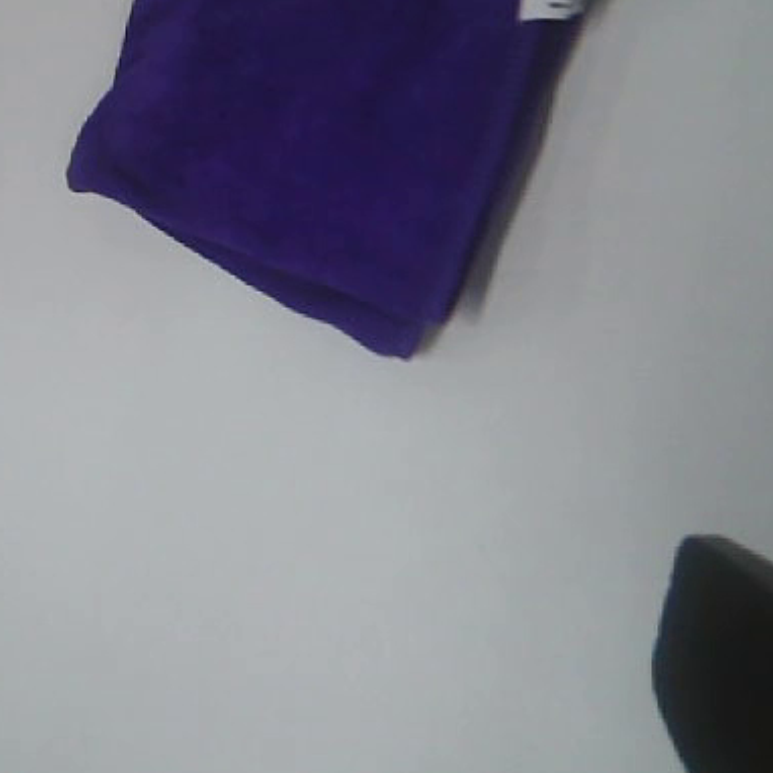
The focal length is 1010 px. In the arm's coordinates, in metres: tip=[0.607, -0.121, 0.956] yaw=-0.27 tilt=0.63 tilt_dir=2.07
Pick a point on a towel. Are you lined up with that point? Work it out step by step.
Towel: pixel (318, 110)
Going straight down, the gripper lands at: (565, 494)
Error right in the image ≈ -0.082 m
Error up in the image ≈ 0.133 m
Image right, in the arm's axes = (cos(yaw), sin(yaw)) = (cos(-0.27), sin(-0.27)) = (0.964, -0.267)
Image up, in the arm's axes = (-sin(yaw), cos(yaw)) = (0.267, 0.964)
Move = error right × image right + error up × image up = -0.082 × (0.964, -0.267) + 0.133 × (0.267, 0.964) = (-0.044, 0.150) m
New position = tip + move = (0.607, -0.121) + (-0.044, 0.150) = (0.563, 0.029) m
Distance to move = √((-0.044)² + 0.150²) = 0.156 m
Lined up (within 0.02 m)? 0.156 ≥ 0.02, so no
